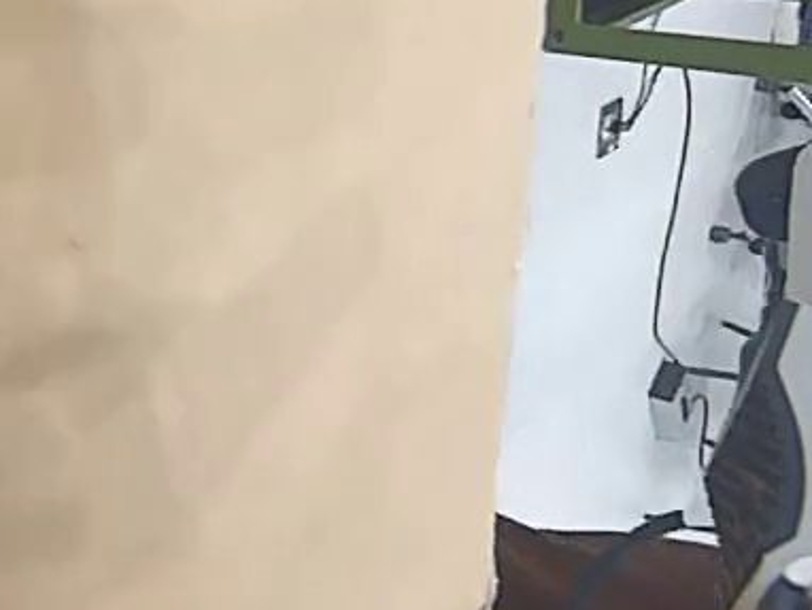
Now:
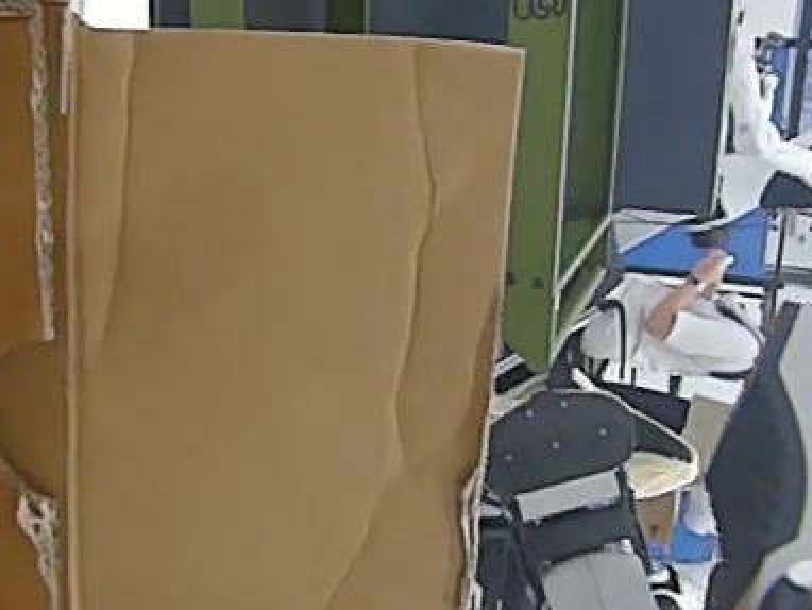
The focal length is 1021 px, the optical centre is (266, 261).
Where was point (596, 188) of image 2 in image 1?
out of view
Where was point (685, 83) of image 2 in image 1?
out of view
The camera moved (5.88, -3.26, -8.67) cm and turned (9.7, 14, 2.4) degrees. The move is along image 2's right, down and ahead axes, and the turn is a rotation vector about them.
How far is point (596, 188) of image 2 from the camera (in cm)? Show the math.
In image 1: out of view, so can't triangulate
Depth by eye ≈ 120.5 cm
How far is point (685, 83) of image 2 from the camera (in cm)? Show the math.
In image 1: out of view, so can't triangulate
Depth by eye ≈ 120.0 cm
